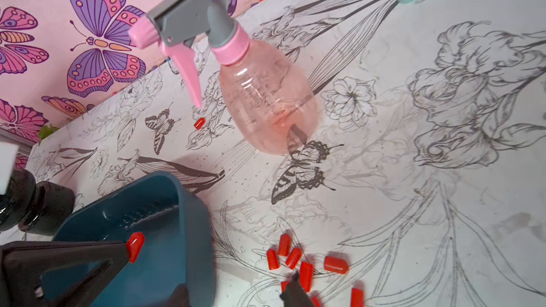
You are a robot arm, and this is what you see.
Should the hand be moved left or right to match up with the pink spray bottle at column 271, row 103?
Right, judging by the image.
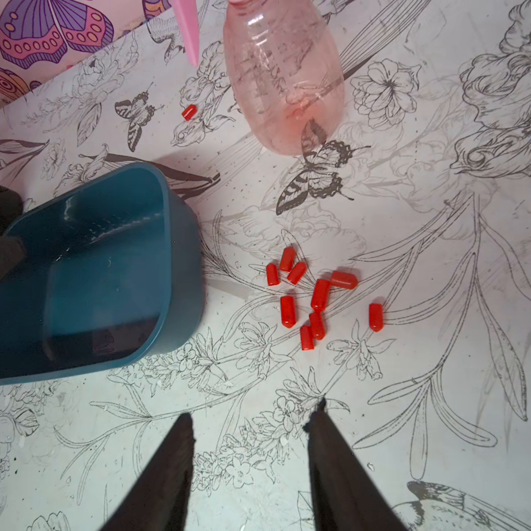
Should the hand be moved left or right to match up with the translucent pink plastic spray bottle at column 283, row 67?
Right, judging by the image.
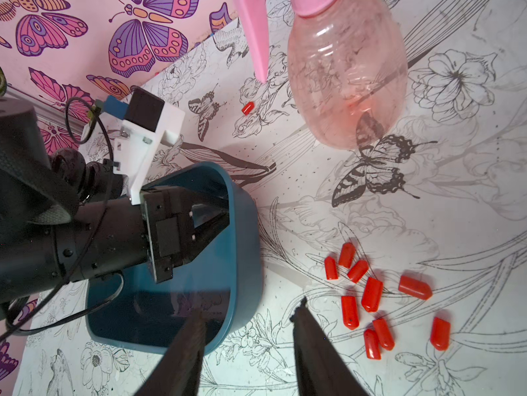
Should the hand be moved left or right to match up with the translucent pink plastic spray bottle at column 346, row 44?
Right, judging by the image.
